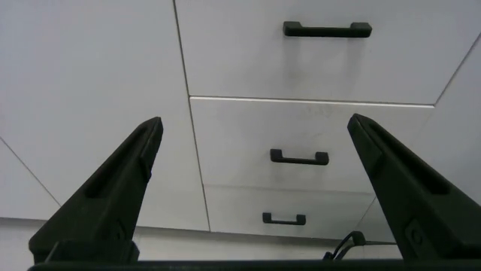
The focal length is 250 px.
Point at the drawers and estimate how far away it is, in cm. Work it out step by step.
Location: (225, 61)
Edge pixels: (184, 52), (467, 52)
Apparent size = 467 - 184 = 283 px
Actual size ~ 36.7 cm
Depth = focal length * actual size / apparent size = 250 * 36.7 / 283 = 32.4 cm
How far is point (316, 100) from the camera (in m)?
0.368
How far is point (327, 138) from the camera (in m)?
0.411
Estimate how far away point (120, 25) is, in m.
0.311
